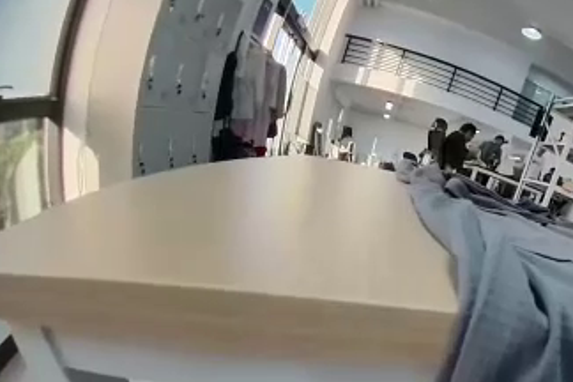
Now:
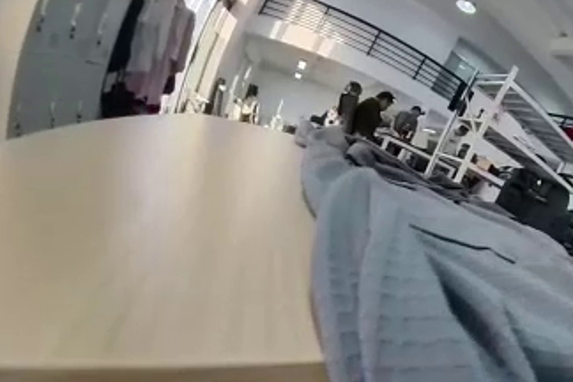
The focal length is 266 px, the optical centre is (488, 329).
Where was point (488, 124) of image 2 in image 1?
[571, 146]
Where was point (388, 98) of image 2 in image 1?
[471, 129]
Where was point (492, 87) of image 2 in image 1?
[570, 109]
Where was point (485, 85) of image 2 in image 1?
[563, 108]
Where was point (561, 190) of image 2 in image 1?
out of view
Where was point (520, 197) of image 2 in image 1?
out of view
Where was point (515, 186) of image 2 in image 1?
out of view
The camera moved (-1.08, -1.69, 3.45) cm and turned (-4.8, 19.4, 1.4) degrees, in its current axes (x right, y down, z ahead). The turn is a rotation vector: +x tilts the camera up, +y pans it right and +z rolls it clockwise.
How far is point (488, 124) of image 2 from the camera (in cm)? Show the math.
Match in image 1: (571, 146)
Lens distortion: too large to triangulate
Depth ≈ 203.5 cm
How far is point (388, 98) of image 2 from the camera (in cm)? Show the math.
Match in image 1: (471, 129)
Lens distortion: too large to triangulate
Depth ≈ 268.9 cm
